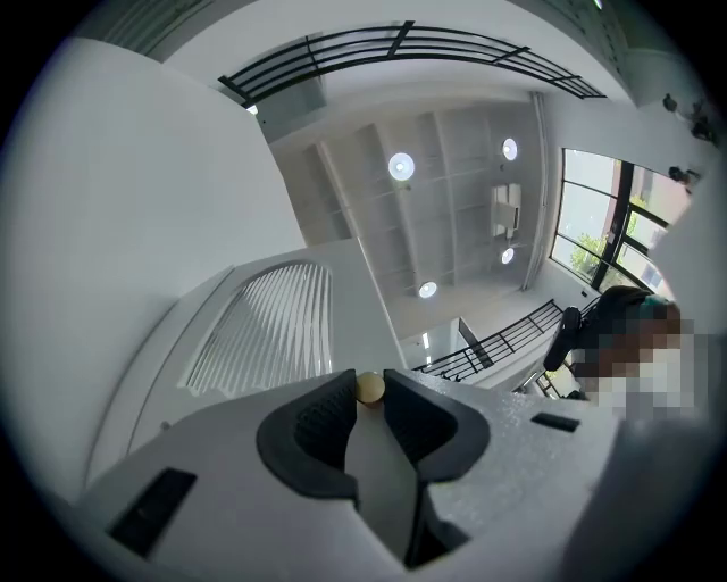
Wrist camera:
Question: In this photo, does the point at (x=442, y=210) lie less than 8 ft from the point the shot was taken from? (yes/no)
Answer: no

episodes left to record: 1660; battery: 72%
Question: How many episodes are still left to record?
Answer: 1660 episodes

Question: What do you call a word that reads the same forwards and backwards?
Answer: A palindrome

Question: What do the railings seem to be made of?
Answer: They seem to be made of black metal.

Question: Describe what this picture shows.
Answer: A fisheye view looks up past black gripper jaws at a small round knob and a white arched panel, with a high ceiling, railings, windows and a person with a blurred face in the background.

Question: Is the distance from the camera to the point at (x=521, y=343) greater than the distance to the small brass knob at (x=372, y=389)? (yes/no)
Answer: yes

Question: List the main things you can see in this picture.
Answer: Gripper jaws, round knob, white cabinet door, ceiling lights, black railings, windows, a person

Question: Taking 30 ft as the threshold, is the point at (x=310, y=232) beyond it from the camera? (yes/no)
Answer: no

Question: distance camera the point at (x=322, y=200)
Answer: Its depth is about 12.8 ft.

